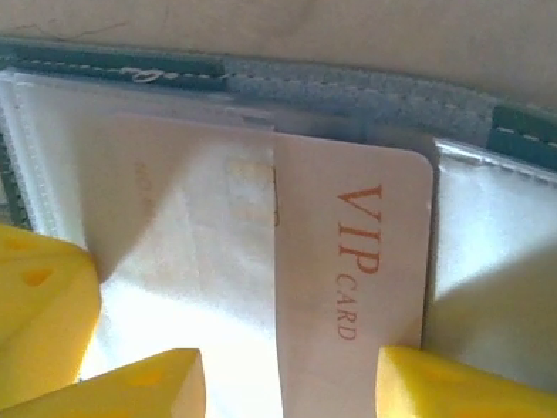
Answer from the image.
the chip at x=250, y=191 depth from viewpoint ... 8.9cm.
the point at x=387, y=87 camera range ... 7.8cm.
the point at x=0, y=204 depth from viewpoint ... 13.6cm.
